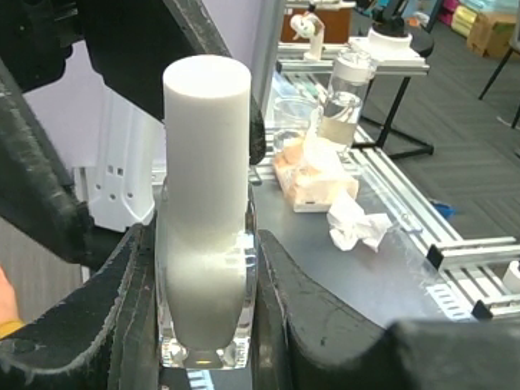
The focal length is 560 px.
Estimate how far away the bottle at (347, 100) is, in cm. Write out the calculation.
Real size ≈ 6.4 cm
Endpoints: (328, 94), (362, 105)
Size in the image = √((362 - 328)² + (105 - 94)²) = 36 px
Depth = focal length × real size / size in the image = 560 × 6.4 / 36 = 99.6 cm
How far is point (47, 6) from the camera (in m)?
0.158
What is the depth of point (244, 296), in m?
0.112
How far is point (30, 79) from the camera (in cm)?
16.3
